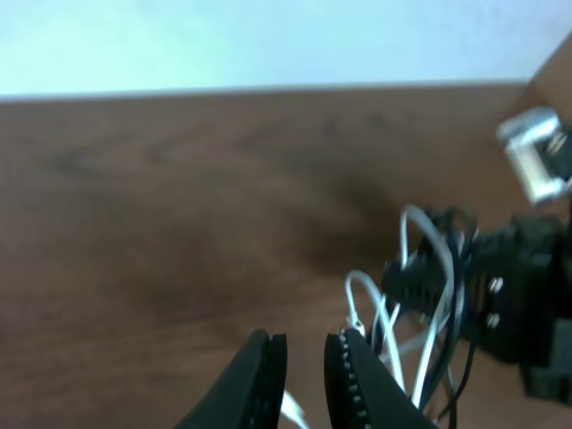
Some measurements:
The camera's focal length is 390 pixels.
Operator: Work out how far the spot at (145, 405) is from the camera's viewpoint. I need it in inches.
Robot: 12.2 inches
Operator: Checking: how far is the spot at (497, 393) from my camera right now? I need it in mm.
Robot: 386 millimetres
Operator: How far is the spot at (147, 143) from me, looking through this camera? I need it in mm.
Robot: 459 millimetres
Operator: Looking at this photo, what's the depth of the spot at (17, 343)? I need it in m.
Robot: 0.313 metres
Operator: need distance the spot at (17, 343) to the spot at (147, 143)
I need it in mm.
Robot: 240 millimetres
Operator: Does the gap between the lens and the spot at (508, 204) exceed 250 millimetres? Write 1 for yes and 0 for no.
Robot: 1
